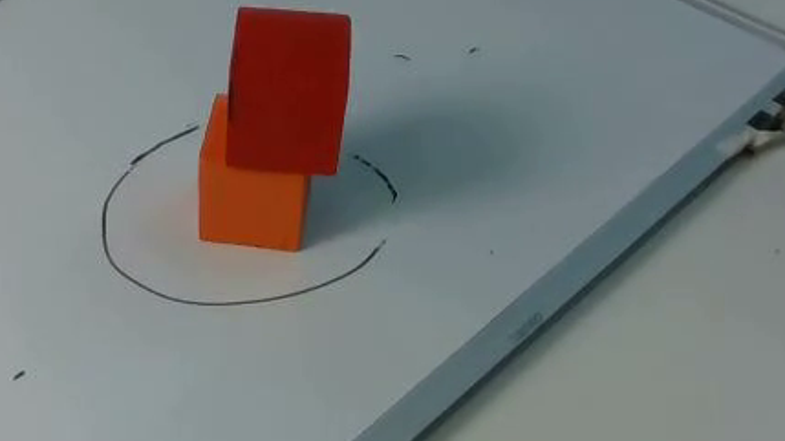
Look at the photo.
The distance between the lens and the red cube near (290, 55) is 46.8 cm.
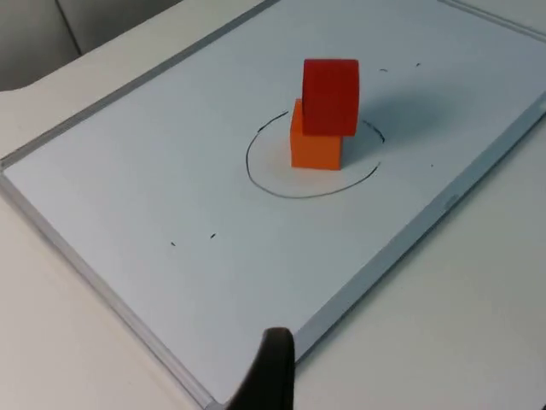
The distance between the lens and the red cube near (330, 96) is 45.8 cm.
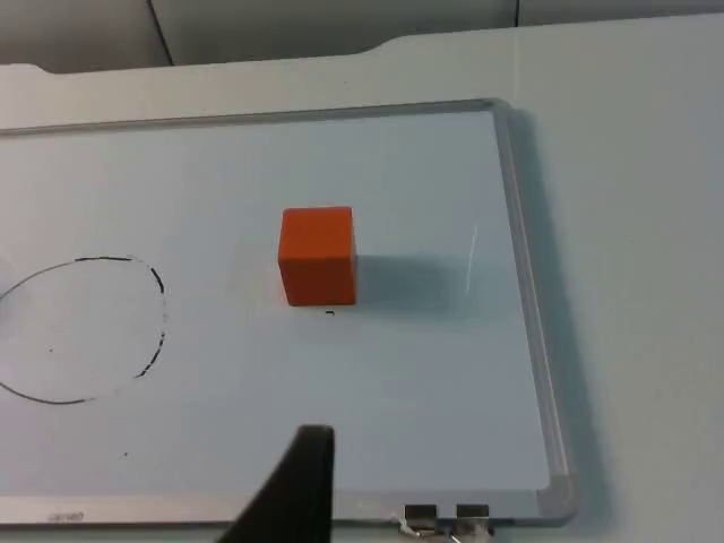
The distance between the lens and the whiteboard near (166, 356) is 47.6 cm.
